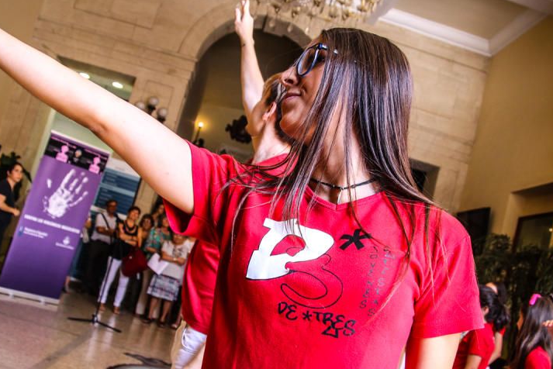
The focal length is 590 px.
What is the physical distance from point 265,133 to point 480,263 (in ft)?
23.0

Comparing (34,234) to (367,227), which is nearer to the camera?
(367,227)

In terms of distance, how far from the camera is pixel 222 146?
16711 millimetres

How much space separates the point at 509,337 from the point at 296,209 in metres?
7.14

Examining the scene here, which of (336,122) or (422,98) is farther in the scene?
(422,98)

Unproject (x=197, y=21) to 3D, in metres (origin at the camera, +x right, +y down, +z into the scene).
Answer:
(-1.45, -3.00, 10.86)

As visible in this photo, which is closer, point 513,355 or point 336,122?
point 336,122

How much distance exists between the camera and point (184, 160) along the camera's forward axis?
3.31ft

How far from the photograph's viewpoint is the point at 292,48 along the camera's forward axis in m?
15.0

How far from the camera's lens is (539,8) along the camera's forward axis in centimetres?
919

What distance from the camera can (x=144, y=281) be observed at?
8608mm

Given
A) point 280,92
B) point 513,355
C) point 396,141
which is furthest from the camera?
point 513,355

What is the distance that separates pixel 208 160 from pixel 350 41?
1.15 ft

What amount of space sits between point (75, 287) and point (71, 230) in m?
3.51

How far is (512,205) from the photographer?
918 centimetres

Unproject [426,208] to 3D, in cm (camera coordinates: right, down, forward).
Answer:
(27, 4, 107)

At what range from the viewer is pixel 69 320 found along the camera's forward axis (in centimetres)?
633

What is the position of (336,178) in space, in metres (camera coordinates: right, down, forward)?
(0.11, -0.01, 1.11)

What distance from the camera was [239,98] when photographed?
16.8 meters

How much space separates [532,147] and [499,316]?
16.2 ft

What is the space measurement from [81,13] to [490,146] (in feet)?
25.2

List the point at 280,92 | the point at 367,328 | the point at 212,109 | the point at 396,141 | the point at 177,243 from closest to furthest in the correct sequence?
the point at 367,328
the point at 396,141
the point at 280,92
the point at 177,243
the point at 212,109

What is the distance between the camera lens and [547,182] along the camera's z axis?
819 centimetres
